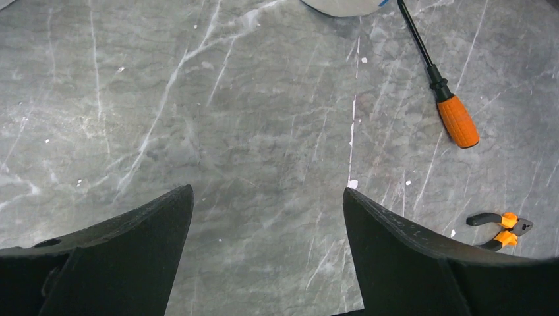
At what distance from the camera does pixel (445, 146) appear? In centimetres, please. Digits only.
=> 34.3
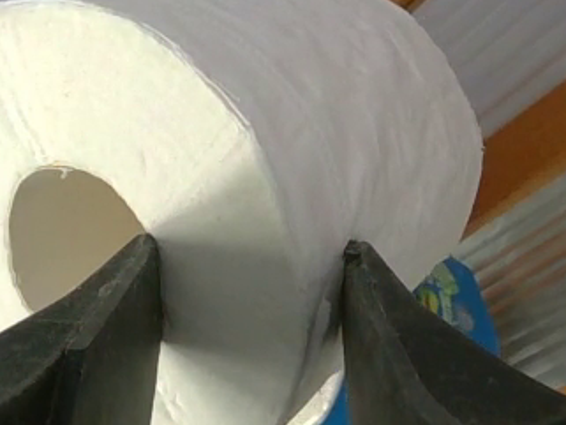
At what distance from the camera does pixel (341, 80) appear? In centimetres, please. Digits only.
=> 16.0
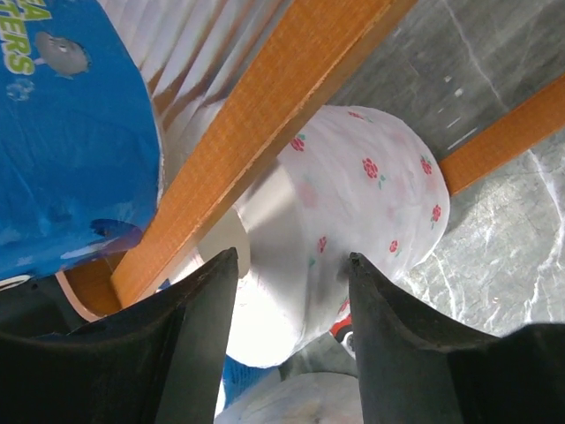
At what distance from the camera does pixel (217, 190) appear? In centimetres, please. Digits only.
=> 12.2
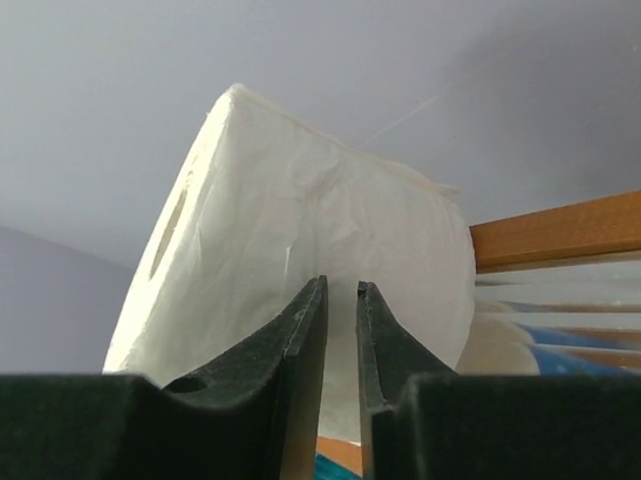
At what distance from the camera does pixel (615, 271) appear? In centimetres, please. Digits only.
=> 14.6
